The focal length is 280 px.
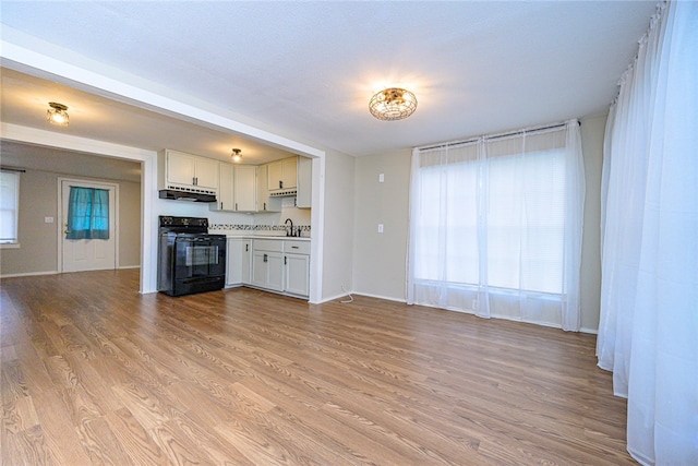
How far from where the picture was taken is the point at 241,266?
5.05m

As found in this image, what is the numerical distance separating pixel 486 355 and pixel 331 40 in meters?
2.66

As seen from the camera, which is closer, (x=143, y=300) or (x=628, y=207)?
(x=628, y=207)

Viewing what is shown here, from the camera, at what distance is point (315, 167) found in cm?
402

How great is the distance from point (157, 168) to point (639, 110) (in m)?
5.60

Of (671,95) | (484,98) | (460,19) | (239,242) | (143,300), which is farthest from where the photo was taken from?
(239,242)

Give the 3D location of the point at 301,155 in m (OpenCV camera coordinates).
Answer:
(-0.68, -1.11, 4.06)

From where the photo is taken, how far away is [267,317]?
333 cm

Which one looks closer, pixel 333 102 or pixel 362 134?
pixel 333 102

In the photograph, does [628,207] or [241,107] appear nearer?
[628,207]

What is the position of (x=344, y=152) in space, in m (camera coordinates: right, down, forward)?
(-0.08, -1.24, 4.35)

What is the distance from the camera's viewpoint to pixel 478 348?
8.32 feet

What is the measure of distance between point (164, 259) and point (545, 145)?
17.6 ft

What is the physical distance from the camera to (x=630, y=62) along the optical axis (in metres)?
1.95

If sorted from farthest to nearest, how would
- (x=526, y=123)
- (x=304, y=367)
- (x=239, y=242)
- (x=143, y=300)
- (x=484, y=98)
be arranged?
1. (x=239, y=242)
2. (x=143, y=300)
3. (x=526, y=123)
4. (x=484, y=98)
5. (x=304, y=367)

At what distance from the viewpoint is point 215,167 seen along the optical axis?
16.1ft

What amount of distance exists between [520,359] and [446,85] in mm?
2324

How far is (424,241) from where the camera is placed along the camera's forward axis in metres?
3.95

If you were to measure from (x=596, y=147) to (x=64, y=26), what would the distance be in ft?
14.6

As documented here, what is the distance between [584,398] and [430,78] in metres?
2.44

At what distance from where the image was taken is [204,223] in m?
5.04

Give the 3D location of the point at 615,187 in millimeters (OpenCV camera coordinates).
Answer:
(2041, -351, 2160)

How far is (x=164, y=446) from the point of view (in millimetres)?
1317
